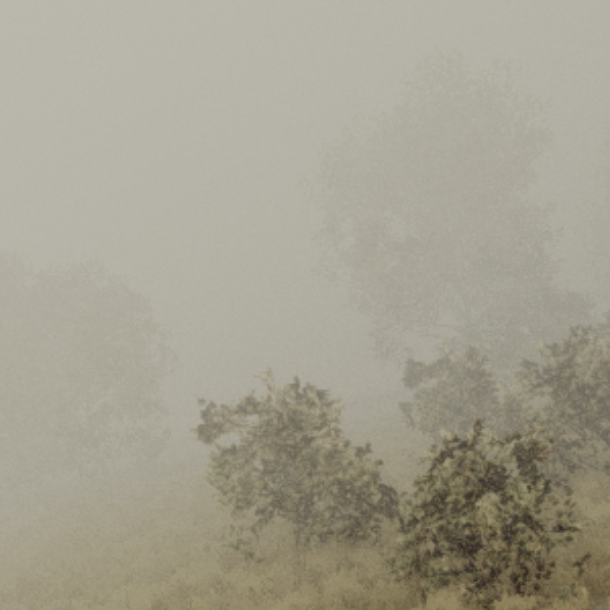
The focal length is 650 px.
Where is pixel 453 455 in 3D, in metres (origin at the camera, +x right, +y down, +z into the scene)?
(2.01, 2.17, 9.41)

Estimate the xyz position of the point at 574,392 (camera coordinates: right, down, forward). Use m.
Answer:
(5.58, 1.96, 14.76)

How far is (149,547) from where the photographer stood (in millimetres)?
15258

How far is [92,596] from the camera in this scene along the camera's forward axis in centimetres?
1180

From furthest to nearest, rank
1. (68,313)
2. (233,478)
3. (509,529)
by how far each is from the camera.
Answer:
(68,313) > (233,478) > (509,529)

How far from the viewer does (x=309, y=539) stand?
39.2 feet

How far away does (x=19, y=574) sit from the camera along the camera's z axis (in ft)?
50.4

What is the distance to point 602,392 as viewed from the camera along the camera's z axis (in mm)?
15188

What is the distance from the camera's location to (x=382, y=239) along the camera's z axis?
33.9 meters

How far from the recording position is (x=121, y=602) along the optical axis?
11444mm

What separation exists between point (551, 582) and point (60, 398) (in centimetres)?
3317

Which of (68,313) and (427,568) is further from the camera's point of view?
(68,313)

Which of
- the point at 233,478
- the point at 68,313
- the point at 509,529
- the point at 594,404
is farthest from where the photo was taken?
the point at 68,313

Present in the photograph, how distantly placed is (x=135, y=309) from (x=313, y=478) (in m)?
23.5

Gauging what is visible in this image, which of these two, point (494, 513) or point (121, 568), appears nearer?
point (494, 513)

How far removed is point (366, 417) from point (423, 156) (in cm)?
1638

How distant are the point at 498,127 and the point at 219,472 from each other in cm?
2912

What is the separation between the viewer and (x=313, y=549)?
38.9ft

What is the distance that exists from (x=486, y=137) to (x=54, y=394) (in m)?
25.8

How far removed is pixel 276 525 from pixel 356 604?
6779 mm

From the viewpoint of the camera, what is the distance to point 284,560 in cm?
1205

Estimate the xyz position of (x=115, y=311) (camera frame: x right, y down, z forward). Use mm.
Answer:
(-10025, 424, 32988)

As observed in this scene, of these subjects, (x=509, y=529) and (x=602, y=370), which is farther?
(x=602, y=370)
